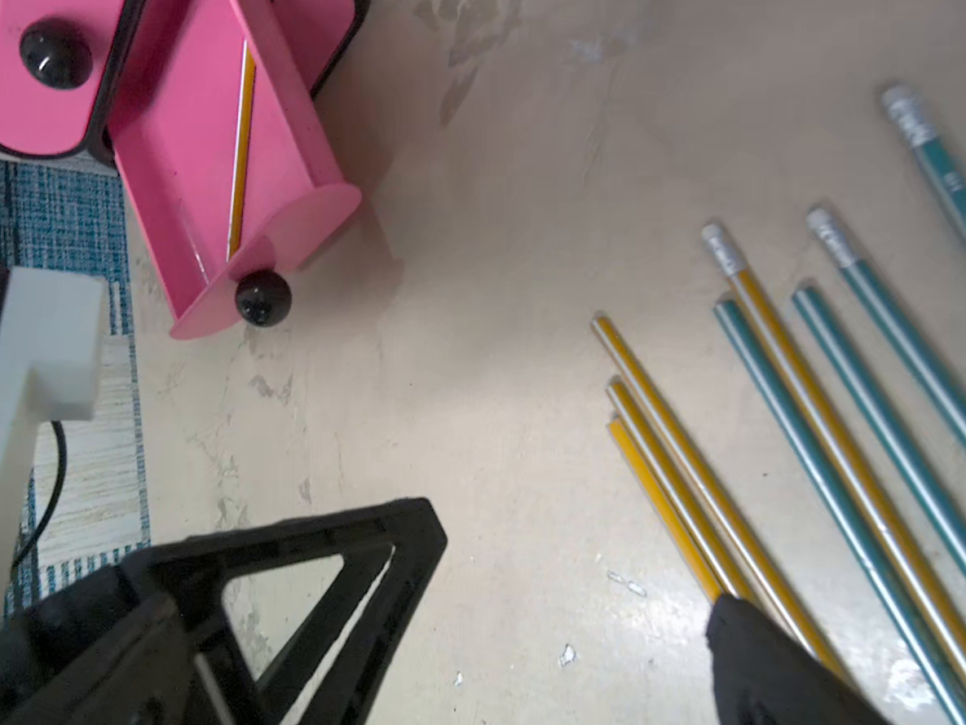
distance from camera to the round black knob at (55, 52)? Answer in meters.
0.28 meters

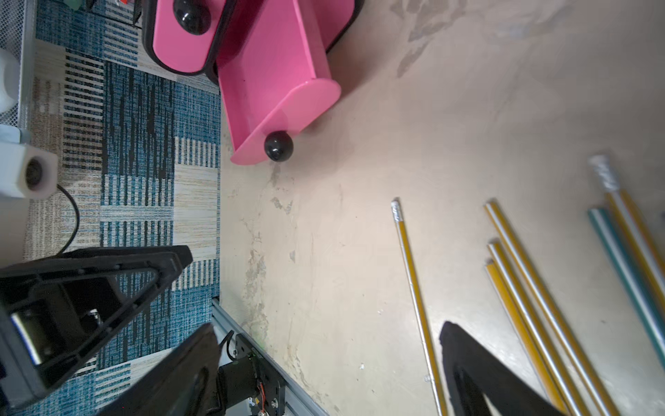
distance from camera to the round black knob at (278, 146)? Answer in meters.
0.24 meters

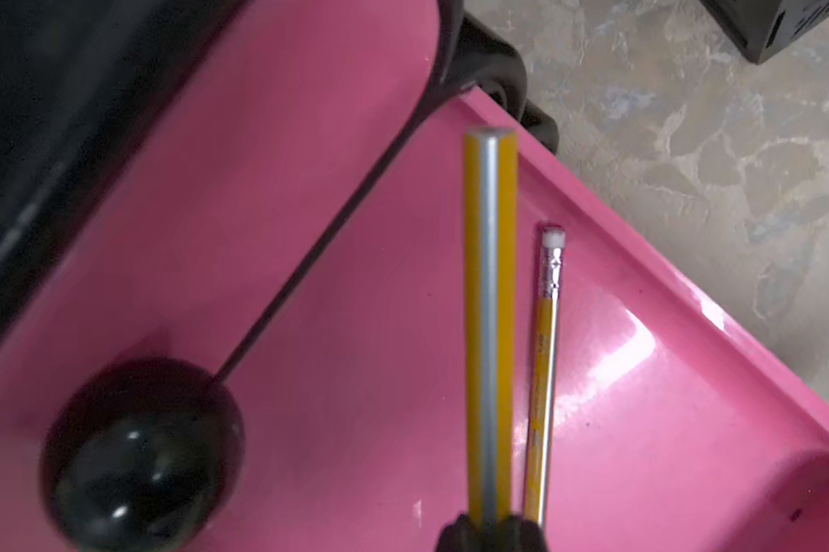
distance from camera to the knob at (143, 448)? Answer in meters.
0.09 meters

